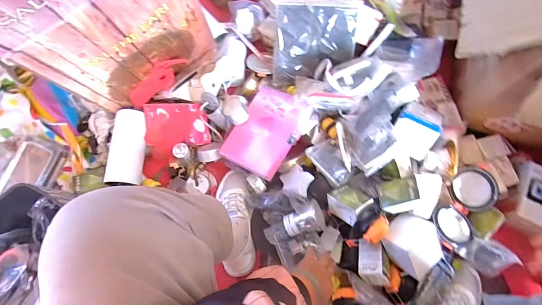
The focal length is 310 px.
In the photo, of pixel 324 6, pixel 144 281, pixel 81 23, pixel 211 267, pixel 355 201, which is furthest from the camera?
pixel 324 6

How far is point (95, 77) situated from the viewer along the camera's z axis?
58.3 centimetres

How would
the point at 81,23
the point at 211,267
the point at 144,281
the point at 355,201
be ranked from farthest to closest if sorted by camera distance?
the point at 355,201 → the point at 81,23 → the point at 211,267 → the point at 144,281

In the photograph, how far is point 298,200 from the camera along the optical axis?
0.635 m

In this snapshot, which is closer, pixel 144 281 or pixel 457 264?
pixel 144 281

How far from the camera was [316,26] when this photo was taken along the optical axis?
0.730 metres

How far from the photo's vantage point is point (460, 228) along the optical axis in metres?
0.648

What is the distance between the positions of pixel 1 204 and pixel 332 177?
2.144 ft

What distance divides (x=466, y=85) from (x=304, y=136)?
41.9 cm

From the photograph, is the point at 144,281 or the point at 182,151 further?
the point at 182,151

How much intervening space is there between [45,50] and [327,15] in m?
0.561

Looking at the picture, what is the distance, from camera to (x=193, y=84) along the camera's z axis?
75.0 cm

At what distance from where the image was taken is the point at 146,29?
0.559m

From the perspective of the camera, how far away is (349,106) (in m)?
0.688

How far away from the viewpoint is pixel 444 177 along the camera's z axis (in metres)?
0.660

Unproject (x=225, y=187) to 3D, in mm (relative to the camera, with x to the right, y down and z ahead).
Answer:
(-109, 82, 725)

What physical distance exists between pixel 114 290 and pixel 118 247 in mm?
40

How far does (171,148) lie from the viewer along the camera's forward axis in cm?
75.2

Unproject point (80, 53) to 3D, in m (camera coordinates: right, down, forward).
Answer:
(-0.314, -0.164, 0.506)

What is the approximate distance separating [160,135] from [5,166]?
41.9cm

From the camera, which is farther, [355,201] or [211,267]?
[355,201]

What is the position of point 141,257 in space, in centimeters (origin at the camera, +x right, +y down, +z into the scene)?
(-12.7, 10.3, 30.0)

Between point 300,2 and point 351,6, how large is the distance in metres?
0.119
